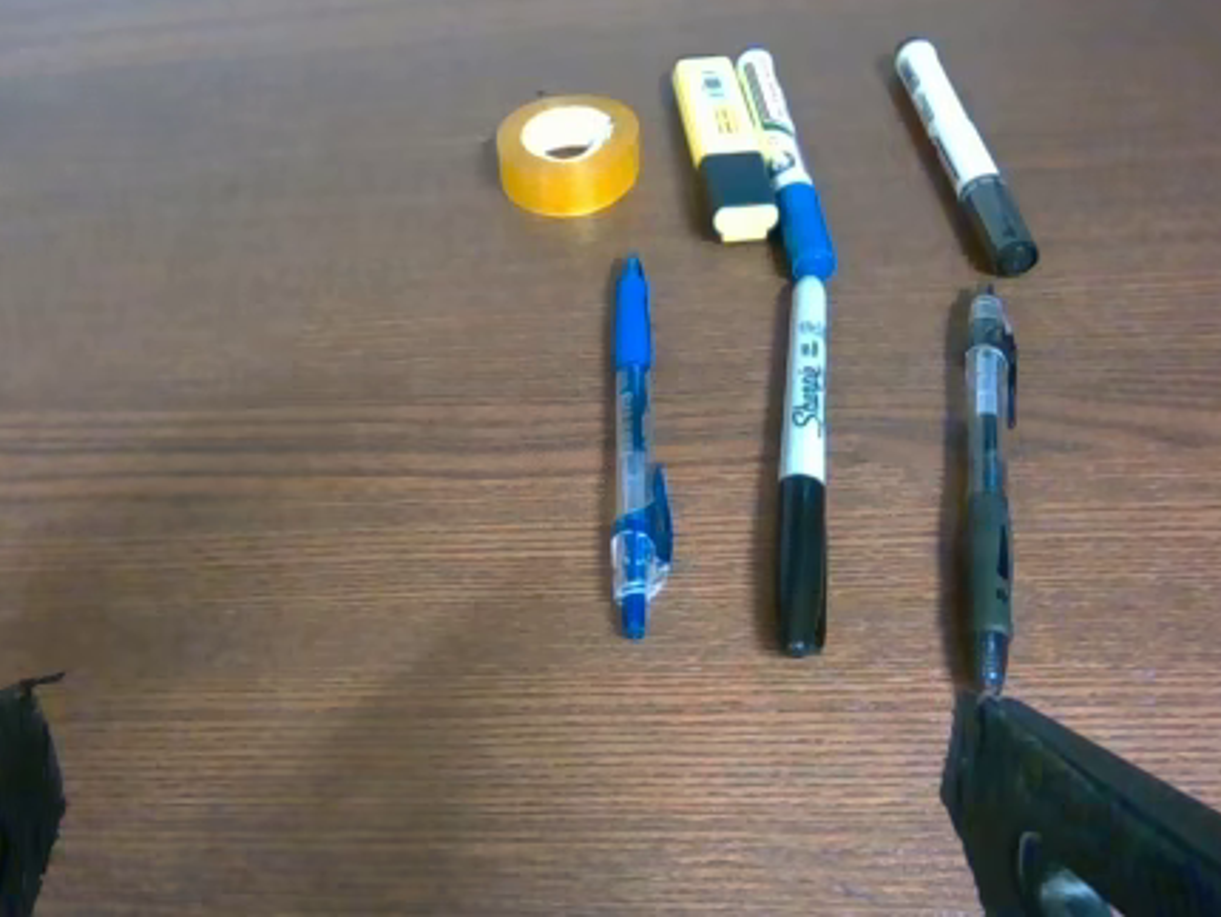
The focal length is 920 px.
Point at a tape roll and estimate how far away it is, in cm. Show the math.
Pixel: (566, 140)
Opposite edges: (498, 157), (637, 157)
Span in the image = 637 − 498 = 139 px
Actual span ≈ 5.3 cm
Distance = focal length × actual span ÷ span in the image = 920 × 5.3 ÷ 139 = 35.1 cm
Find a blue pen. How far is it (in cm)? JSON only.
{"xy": [643, 503], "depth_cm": 25.2}
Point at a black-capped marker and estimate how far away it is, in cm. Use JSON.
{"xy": [983, 194], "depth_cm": 31.8}
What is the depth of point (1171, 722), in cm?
20.9
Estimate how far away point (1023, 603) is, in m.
0.231
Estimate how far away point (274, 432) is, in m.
0.290
